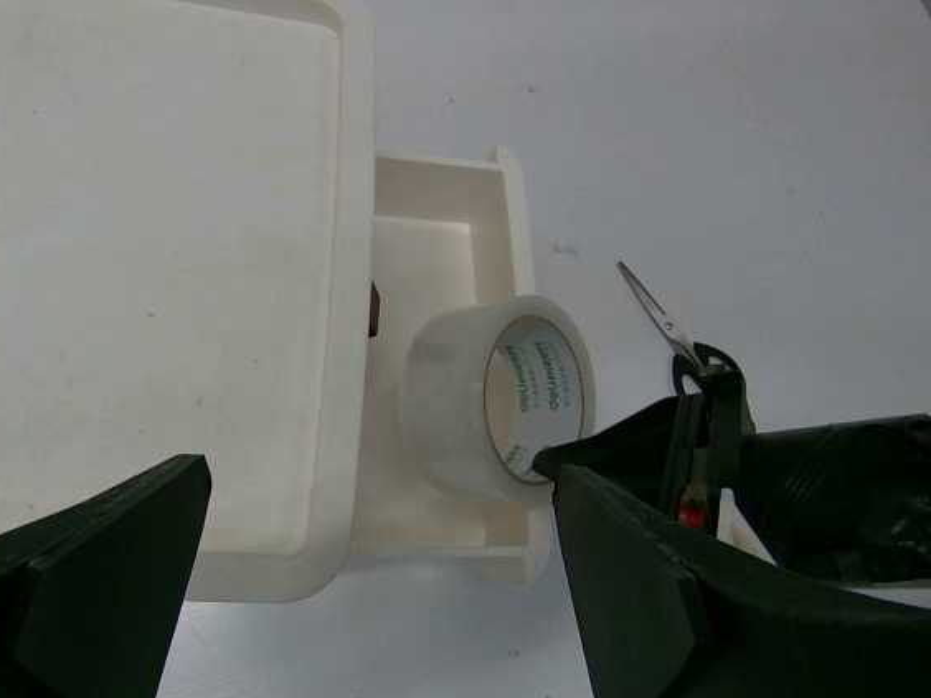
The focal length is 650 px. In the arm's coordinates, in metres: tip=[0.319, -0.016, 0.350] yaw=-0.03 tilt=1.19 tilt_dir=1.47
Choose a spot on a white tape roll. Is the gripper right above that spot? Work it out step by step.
White tape roll: pixel (448, 391)
Spot straight below the gripper: (343, 521)
Gap right in the picture ≈ 0.045 m
Gap up in the picture ≈ 0.061 m
Picture right, in the arm's axes = (cos(yaw), sin(yaw)) = (cos(-0.03), sin(-0.03)) = (1.000, -0.030)
Picture up, in the arm's axes = (-sin(yaw), cos(yaw)) = (0.030, 1.000)
Move = gap right × picture right + gap up × picture up = 0.045 × (1.000, -0.030) + 0.061 × (0.030, 1.000) = (0.047, 0.060) m
New position = tip + move = (0.319, -0.016) + (0.047, 0.060) = (0.366, 0.044) m
Distance to move = √(0.047² + 0.060²) = 0.076 m
Lined up (within 0.02 m)? 0.076 ≥ 0.02, so no
